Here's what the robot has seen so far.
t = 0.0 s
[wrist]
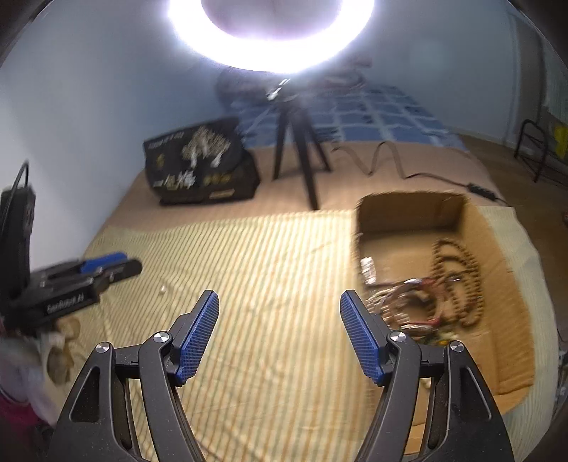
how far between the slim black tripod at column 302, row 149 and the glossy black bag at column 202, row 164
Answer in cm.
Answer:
about 18.0cm
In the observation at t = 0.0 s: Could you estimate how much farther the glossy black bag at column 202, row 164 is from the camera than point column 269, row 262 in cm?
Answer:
about 8.0cm
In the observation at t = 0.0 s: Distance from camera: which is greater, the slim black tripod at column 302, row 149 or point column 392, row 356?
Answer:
the slim black tripod at column 302, row 149
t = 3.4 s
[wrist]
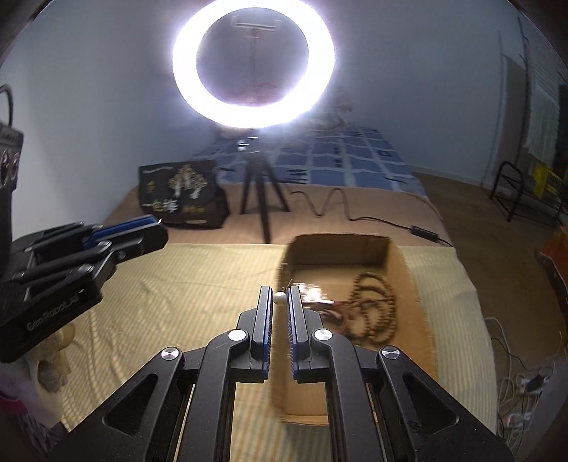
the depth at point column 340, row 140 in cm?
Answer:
about 100.9cm
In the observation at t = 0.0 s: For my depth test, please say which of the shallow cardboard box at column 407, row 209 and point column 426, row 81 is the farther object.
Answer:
point column 426, row 81
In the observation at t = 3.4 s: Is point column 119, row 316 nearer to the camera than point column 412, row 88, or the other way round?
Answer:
point column 119, row 316
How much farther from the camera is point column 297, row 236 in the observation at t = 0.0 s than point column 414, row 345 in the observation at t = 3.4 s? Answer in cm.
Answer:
9.4cm
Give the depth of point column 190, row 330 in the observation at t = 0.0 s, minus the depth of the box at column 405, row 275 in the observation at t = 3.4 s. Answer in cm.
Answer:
-18.5cm
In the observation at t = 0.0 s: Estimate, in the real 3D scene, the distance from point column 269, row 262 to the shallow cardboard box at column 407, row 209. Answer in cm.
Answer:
about 19.1cm
